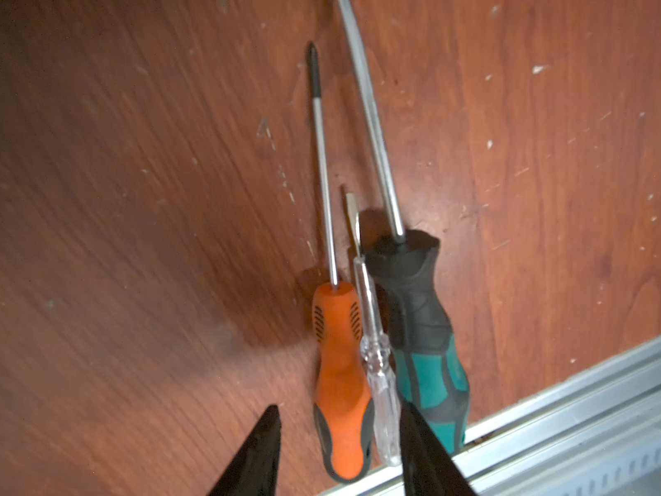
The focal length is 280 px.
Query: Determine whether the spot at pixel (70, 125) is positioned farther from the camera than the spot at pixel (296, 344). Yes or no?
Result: no
